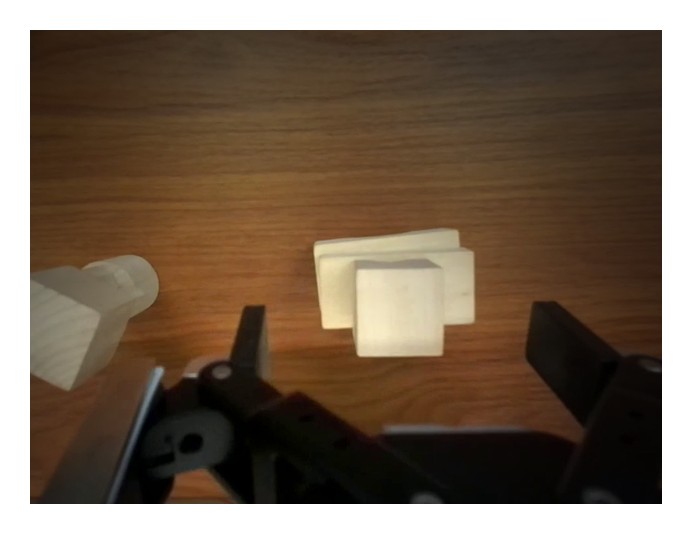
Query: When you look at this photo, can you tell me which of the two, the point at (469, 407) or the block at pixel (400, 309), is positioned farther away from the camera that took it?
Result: the point at (469, 407)
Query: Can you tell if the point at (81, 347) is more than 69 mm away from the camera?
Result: yep
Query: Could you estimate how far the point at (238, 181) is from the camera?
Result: 237 mm
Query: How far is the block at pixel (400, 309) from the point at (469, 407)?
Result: 97 mm
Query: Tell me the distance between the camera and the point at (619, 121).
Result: 235 mm
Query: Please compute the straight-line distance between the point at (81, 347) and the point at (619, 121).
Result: 249 mm
